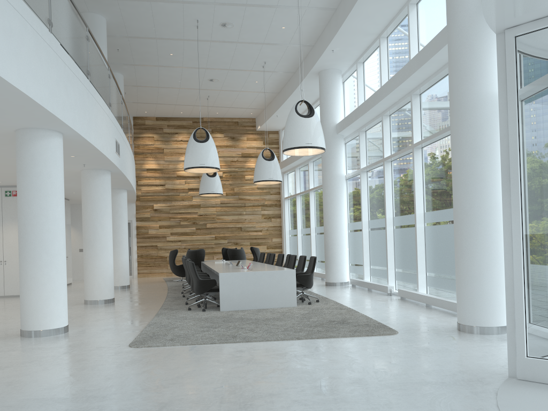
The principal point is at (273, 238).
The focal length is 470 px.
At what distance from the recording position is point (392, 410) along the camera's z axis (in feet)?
11.7

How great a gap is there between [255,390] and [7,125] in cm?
544

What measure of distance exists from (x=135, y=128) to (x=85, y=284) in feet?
34.7

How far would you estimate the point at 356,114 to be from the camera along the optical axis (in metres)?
11.9

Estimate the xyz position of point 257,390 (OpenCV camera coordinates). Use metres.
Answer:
(-0.14, 1.33, 4.16)

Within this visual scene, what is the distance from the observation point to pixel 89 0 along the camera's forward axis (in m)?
10.4

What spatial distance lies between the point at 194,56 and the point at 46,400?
11.7 meters

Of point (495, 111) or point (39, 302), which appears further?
point (39, 302)

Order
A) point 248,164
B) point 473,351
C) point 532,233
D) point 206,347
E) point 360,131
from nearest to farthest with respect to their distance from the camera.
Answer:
point 532,233 → point 473,351 → point 206,347 → point 360,131 → point 248,164

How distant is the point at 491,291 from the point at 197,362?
386 cm

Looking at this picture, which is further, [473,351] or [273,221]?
[273,221]

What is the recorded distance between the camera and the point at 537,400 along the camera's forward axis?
368 cm

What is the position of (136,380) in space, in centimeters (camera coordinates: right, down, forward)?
(-133, 137, 459)

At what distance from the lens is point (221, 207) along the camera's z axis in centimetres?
2030

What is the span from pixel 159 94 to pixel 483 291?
14.0 meters

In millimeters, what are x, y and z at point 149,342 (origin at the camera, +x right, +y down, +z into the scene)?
(-1658, 1384, 6325)

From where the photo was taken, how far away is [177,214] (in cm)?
2001

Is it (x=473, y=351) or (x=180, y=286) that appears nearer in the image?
(x=473, y=351)

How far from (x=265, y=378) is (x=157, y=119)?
17.3 meters

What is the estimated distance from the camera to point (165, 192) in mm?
19877

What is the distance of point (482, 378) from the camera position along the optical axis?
4306 millimetres

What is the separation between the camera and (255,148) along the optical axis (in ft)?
67.4

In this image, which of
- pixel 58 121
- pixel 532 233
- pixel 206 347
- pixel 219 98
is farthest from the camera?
pixel 219 98
